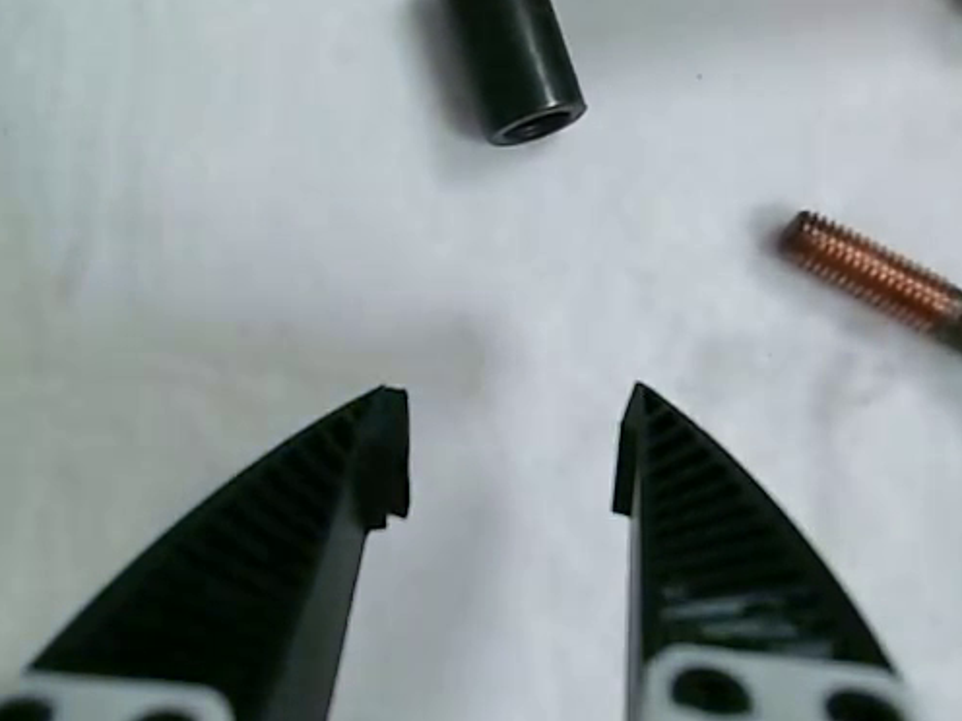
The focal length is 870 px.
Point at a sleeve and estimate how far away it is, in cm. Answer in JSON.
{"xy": [507, 31], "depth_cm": 15.3}
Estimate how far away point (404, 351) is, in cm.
16.4
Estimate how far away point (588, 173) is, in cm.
16.8
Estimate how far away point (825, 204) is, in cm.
16.5
